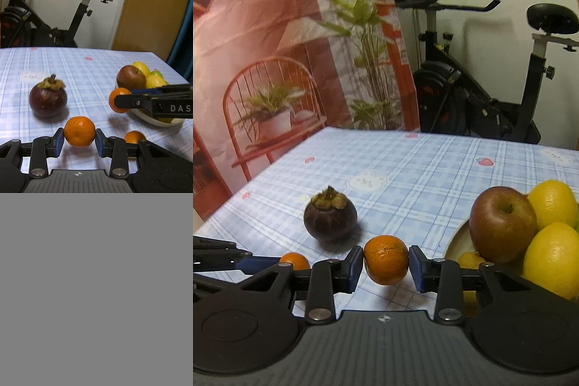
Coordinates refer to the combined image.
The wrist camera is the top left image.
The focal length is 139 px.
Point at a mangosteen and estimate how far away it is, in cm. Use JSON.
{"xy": [48, 97], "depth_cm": 18.8}
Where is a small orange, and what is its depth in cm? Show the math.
Location: (79, 134)
Opposite edges: (63, 131), (95, 131)
Apparent size = 95 - 63 = 32 px
Physical size: about 3.3 cm
Distance from the camera = focal length * physical size / apparent size = 139 * 3.3 / 32 = 14.3 cm
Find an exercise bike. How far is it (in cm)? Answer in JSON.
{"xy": [39, 36], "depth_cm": 101.9}
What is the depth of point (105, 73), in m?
0.359
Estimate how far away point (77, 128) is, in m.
0.135
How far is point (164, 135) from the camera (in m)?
0.228
